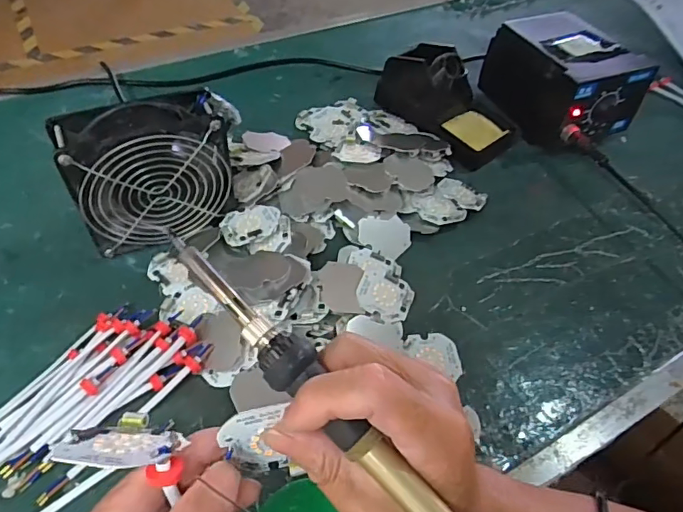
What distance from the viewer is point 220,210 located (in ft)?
1.46

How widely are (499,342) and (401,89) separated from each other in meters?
0.30

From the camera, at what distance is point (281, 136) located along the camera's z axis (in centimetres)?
54.3

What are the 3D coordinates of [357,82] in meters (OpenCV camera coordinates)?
(0.019, -0.210, 0.618)

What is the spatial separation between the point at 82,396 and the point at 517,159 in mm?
465

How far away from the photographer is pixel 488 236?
486 mm

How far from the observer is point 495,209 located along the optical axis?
507 mm

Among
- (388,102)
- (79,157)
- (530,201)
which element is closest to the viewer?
(79,157)

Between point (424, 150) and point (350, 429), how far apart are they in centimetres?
36.3

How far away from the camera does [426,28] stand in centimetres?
71.4

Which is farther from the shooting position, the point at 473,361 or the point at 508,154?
the point at 508,154

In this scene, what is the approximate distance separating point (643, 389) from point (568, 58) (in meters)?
0.33

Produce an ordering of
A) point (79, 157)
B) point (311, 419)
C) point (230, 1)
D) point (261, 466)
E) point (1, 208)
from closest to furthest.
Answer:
point (311, 419) < point (261, 466) < point (79, 157) < point (1, 208) < point (230, 1)

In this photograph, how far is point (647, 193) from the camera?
53.6cm

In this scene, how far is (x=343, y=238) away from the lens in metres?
0.47

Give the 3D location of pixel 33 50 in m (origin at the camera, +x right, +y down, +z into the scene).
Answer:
(-1.107, -0.737, 1.847)

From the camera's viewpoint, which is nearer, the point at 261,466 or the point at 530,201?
the point at 261,466

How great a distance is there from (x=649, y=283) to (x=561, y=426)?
17.7cm

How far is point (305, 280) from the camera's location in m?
0.41

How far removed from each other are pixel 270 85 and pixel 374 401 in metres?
0.50

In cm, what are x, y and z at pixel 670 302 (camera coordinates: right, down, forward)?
(29.3, 4.2, 45.0)

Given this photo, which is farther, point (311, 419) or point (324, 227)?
point (324, 227)

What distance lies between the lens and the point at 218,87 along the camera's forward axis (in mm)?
587
